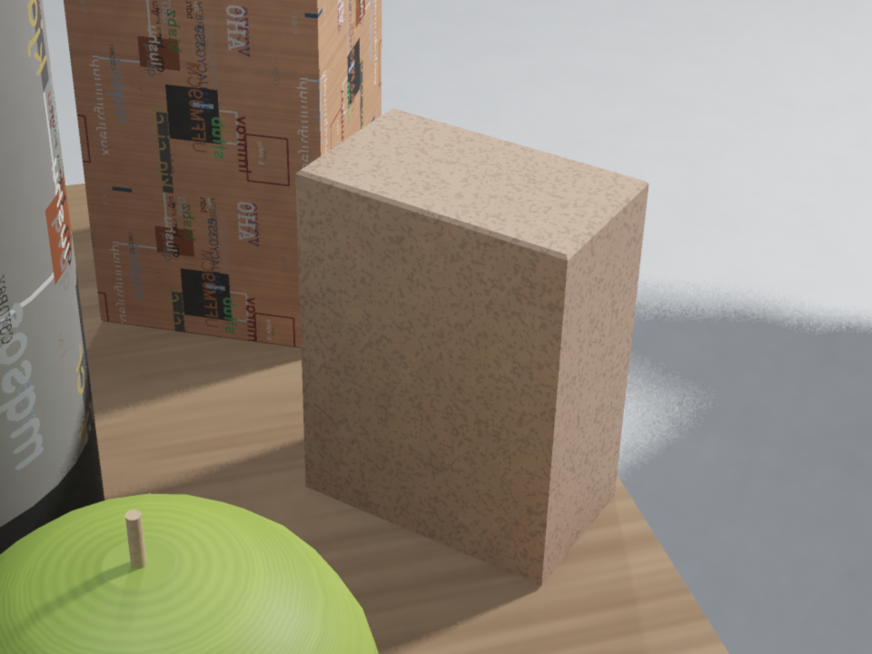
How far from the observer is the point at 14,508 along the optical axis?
30.5 centimetres

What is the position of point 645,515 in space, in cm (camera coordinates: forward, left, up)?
(135.7, -18.3, -16.5)

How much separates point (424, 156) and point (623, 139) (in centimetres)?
166.0

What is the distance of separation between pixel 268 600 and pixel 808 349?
1.393 metres

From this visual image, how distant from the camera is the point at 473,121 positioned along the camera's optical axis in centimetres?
199.9

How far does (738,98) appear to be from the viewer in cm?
207.4

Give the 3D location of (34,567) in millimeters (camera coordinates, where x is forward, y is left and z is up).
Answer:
(249, 65, -39)

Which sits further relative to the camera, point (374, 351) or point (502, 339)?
point (374, 351)

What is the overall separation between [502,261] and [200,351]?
0.140 metres

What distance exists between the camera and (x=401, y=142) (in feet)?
1.118

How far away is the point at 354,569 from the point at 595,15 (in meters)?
2.032

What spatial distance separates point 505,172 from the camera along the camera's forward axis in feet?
1.084

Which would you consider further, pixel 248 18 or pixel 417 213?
pixel 248 18

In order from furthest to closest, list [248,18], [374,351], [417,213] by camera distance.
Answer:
[248,18] → [374,351] → [417,213]

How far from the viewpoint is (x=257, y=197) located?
1.322ft

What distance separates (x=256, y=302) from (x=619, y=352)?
118 millimetres

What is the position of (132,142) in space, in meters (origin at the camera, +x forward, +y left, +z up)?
(0.401, 0.079, 0.048)

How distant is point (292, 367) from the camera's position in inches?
16.53

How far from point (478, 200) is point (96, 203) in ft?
0.451

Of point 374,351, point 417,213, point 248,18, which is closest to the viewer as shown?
point 417,213

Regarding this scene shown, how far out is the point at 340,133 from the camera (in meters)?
0.410

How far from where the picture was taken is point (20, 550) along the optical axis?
25.7 cm
